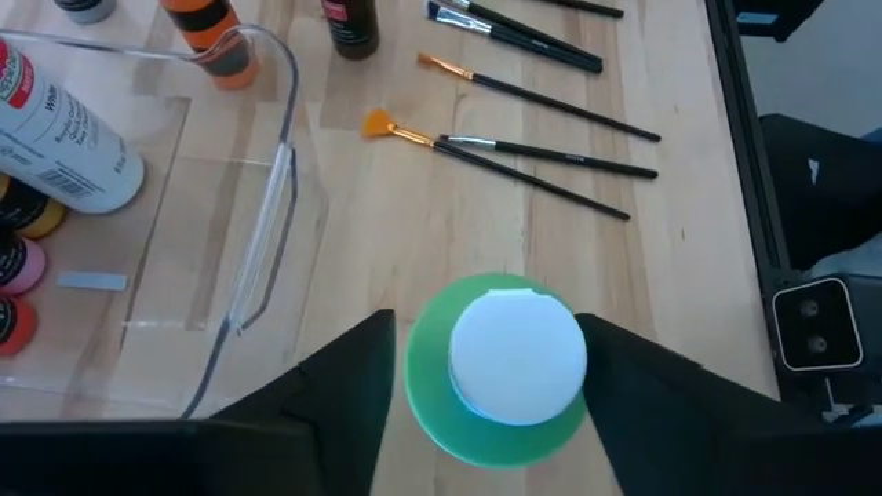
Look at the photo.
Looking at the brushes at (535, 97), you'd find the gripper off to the left in this shot.
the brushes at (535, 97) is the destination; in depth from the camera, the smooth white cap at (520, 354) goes farther
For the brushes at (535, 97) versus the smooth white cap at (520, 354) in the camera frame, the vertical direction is up.
